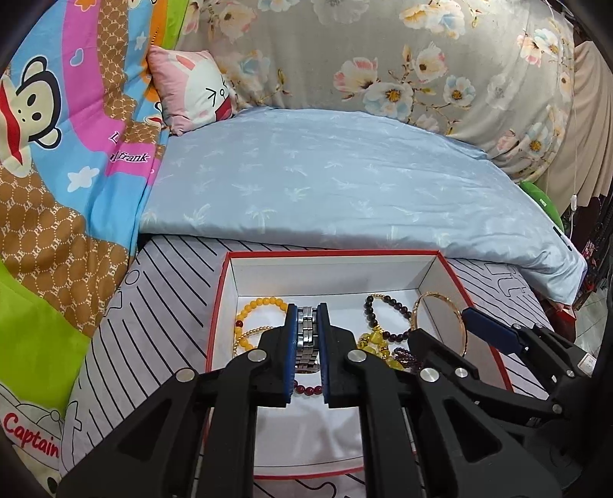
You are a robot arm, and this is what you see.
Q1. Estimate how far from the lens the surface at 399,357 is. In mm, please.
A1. 201 mm

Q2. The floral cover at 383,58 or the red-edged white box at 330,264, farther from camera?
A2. the floral cover

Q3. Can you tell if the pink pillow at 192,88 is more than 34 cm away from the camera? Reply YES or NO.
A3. YES

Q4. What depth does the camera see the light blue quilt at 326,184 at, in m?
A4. 0.398 m

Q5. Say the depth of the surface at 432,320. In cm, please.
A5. 24.3 cm

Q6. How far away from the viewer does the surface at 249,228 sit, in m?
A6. 0.295 m

